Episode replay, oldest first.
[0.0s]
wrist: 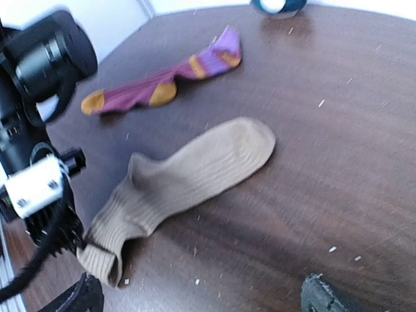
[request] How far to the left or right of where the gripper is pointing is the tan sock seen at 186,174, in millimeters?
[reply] left by 13 millimetres
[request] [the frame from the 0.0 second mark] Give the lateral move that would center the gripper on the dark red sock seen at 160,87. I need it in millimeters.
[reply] left by 58 millimetres
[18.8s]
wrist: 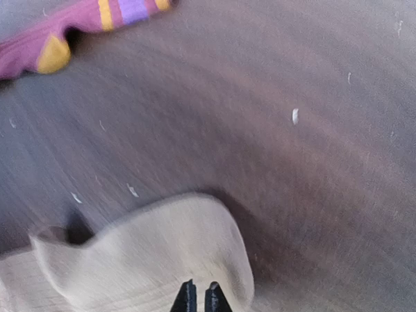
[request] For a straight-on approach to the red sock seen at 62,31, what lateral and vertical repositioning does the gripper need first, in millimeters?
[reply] left by 137 millimetres, then up by 136 millimetres
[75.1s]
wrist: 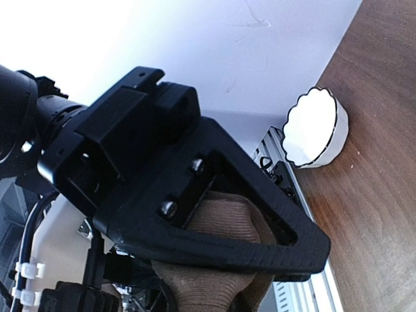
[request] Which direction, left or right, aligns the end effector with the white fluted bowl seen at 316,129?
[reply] right
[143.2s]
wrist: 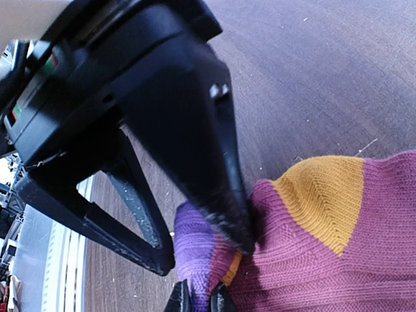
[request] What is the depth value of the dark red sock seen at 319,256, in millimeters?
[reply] 71 millimetres
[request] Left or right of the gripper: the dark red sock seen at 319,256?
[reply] right
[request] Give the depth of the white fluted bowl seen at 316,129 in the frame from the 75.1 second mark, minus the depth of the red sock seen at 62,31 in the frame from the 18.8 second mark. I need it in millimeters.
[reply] 175 millimetres
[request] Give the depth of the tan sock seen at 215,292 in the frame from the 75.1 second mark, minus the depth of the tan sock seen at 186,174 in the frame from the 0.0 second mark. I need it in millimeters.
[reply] -163 millimetres
